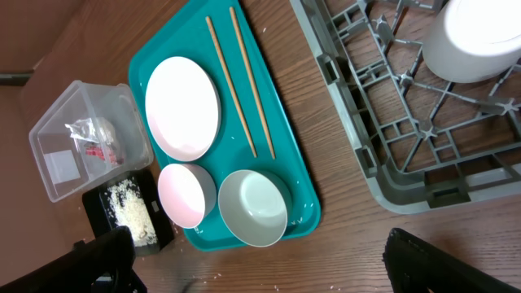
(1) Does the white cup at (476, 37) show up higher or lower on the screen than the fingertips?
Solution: higher
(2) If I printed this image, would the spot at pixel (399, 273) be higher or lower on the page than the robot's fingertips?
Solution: lower
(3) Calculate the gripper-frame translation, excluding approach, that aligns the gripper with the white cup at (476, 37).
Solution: 5.6 inches right; 2.5 inches up
